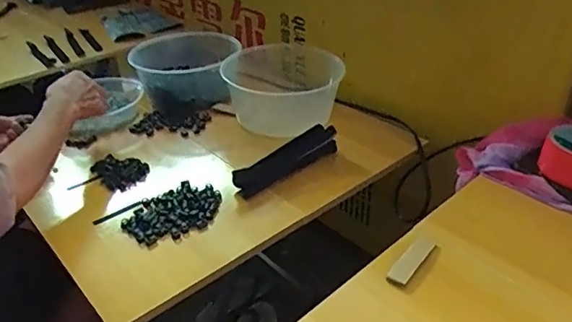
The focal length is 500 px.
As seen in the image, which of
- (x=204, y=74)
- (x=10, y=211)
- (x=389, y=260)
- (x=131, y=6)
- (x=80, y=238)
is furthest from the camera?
(x=131, y=6)

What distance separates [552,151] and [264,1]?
982 mm

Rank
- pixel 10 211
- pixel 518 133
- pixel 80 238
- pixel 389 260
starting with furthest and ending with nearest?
pixel 80 238 → pixel 518 133 → pixel 10 211 → pixel 389 260

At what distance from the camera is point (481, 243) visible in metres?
0.604

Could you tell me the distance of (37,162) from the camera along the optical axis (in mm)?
719

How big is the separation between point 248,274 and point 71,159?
51.3 centimetres

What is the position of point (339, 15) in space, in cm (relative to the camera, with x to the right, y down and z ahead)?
(11.3, -31.0, 107.3)

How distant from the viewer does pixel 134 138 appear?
99.8 cm

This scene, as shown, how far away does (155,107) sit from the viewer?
3.590 ft

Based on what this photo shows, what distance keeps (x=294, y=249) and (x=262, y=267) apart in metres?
0.116

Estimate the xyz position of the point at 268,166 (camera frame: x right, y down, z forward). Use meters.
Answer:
(-0.029, 0.009, 0.831)

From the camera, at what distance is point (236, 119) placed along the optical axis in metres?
1.015

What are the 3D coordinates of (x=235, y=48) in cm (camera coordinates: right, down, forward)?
(-10.9, -24.1, 107.9)

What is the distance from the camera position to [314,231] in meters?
1.338

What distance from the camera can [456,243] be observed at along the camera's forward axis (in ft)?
1.972

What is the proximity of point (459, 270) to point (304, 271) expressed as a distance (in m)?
0.803

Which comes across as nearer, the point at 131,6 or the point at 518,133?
the point at 518,133

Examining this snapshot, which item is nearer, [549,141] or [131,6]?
[549,141]

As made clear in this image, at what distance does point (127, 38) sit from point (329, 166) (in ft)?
2.580

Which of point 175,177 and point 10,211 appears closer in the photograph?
point 10,211

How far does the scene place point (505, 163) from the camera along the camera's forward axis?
2.422 ft

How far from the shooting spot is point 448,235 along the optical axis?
0.608m

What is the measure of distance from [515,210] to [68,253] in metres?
0.696
